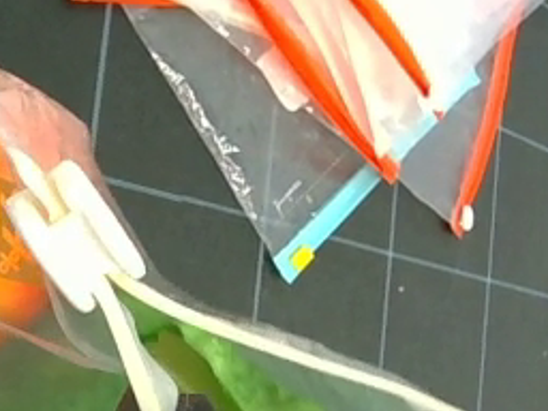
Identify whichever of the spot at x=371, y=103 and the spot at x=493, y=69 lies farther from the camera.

The spot at x=493, y=69

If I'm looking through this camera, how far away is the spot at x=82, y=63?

0.39 meters

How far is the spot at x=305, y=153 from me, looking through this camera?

0.48 meters

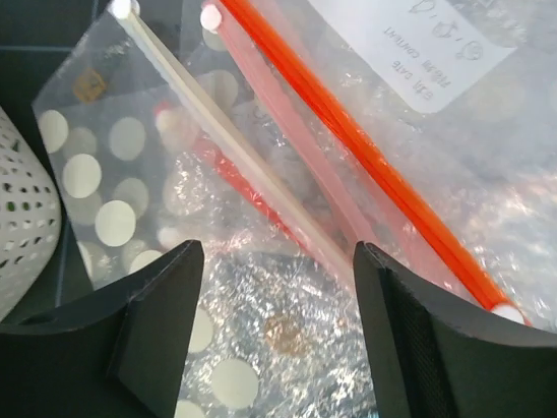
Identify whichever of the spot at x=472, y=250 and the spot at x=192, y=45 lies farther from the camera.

The spot at x=192, y=45

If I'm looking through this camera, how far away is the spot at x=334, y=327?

0.23 meters

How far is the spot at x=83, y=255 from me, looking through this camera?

0.26 meters

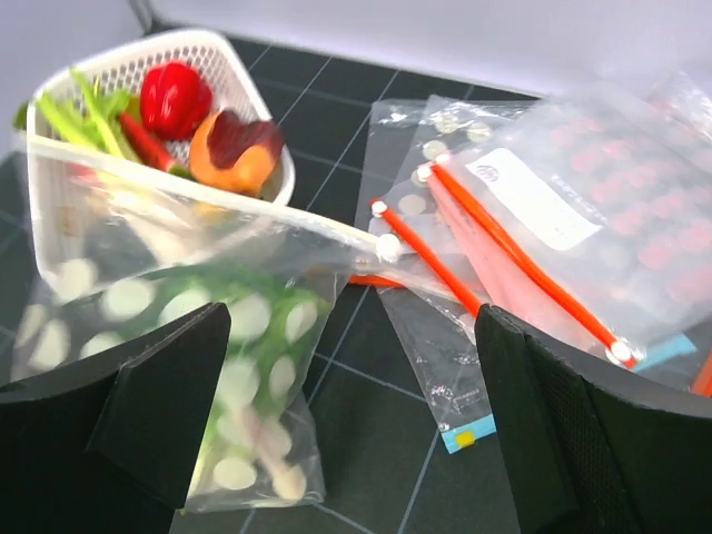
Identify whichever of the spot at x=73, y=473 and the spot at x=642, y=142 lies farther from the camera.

The spot at x=642, y=142

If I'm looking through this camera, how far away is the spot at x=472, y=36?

0.54 meters

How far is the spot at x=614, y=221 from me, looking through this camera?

0.42 meters

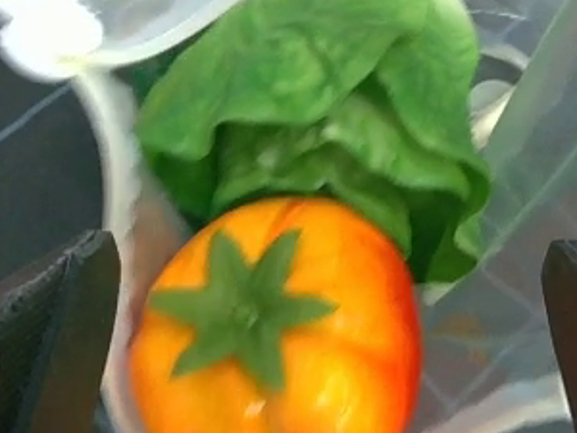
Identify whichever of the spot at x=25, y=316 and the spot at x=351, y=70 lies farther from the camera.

The spot at x=351, y=70

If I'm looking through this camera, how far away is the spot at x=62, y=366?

0.12 meters

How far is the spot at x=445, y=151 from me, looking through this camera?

0.21 meters

